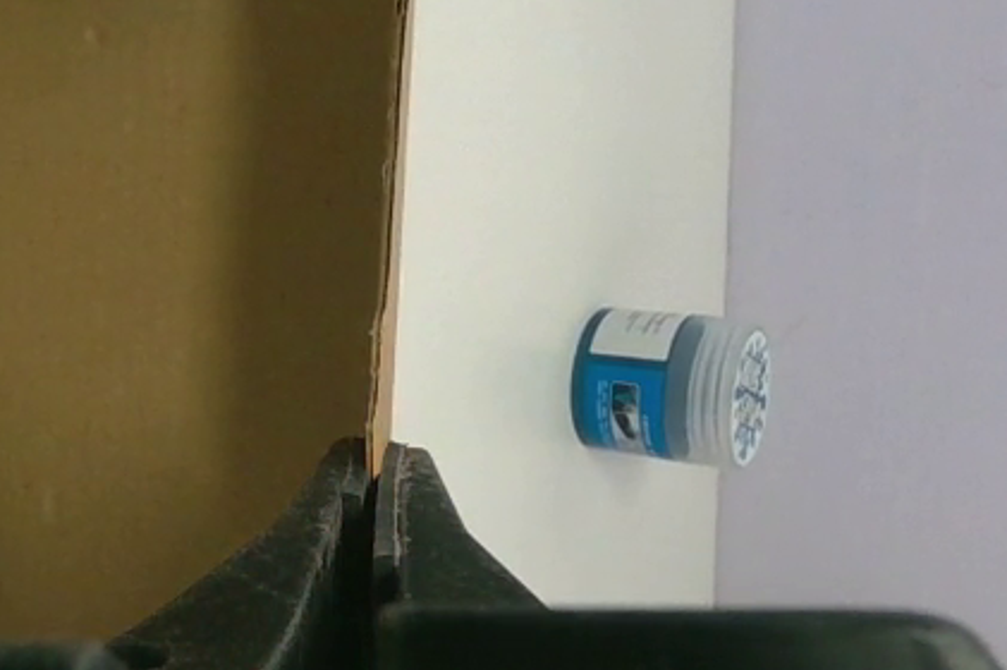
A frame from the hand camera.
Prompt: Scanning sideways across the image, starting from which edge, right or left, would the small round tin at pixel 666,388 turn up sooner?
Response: right

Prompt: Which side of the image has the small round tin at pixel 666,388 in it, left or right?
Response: right

